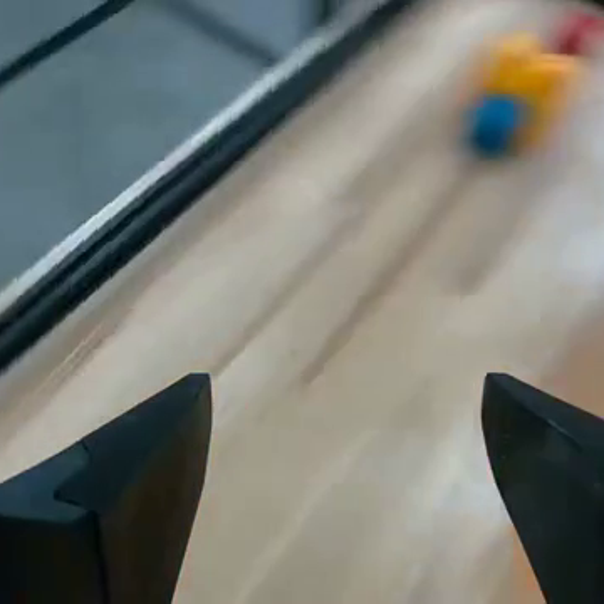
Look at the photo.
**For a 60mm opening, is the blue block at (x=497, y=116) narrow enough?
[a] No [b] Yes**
b

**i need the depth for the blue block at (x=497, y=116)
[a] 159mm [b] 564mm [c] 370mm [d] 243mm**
c

